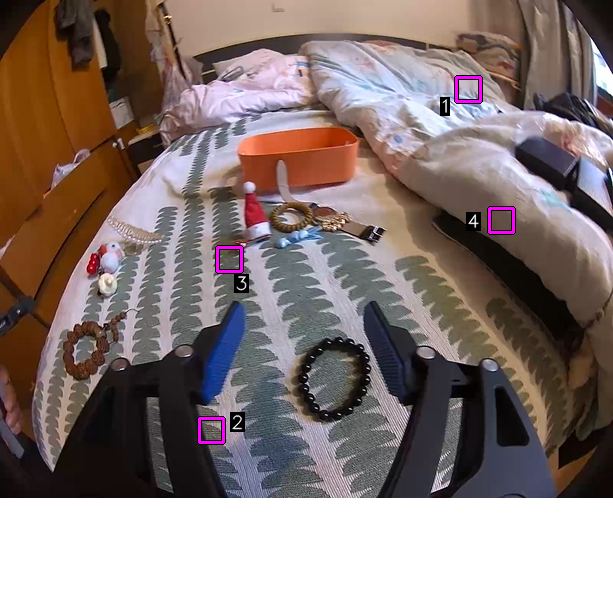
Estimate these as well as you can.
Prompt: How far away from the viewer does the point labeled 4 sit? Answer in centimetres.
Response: 18.7

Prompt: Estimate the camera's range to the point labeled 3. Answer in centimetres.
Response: 27.1

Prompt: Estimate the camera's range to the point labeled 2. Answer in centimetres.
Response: 14.1

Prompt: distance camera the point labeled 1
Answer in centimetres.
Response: 79.4

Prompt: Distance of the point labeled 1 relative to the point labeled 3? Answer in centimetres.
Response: 135.9

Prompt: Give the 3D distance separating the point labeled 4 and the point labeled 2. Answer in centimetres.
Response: 34.2

